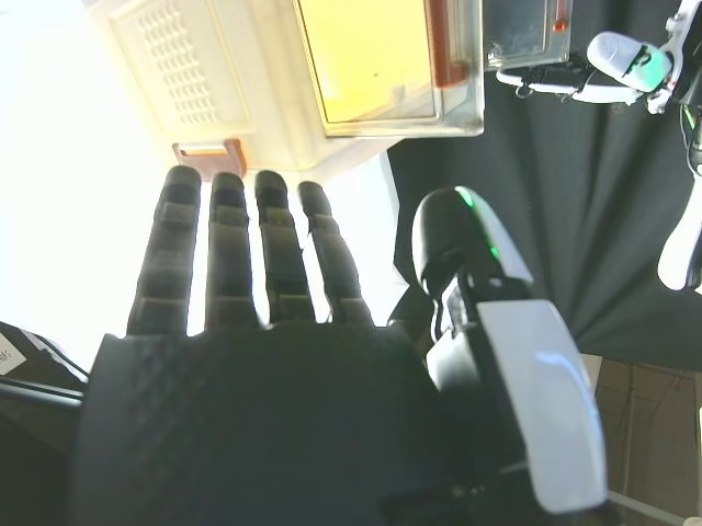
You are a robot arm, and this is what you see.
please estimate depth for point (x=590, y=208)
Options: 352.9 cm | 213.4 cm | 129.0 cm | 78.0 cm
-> 78.0 cm
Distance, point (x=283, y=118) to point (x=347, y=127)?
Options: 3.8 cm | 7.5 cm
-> 3.8 cm
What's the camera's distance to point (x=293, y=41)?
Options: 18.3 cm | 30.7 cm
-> 18.3 cm
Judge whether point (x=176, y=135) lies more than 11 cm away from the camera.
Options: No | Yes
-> Yes
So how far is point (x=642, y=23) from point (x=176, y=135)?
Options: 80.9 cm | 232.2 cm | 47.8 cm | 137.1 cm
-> 80.9 cm
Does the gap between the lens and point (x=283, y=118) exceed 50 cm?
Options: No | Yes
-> No
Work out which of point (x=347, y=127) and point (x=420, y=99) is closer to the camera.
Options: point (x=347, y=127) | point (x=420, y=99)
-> point (x=420, y=99)
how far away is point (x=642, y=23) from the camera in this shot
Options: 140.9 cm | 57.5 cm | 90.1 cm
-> 57.5 cm
